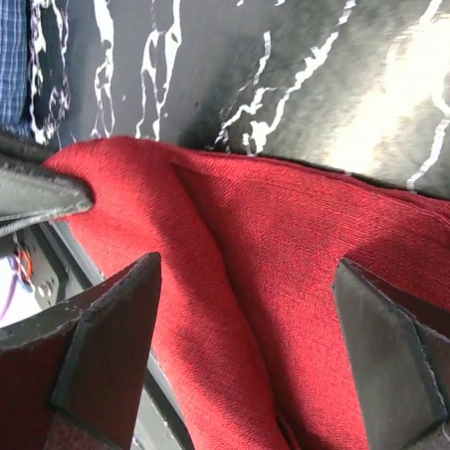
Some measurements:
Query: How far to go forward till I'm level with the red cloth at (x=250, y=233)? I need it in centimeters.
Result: ~2.5 centimetres
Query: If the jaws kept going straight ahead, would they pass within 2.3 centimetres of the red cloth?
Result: Yes
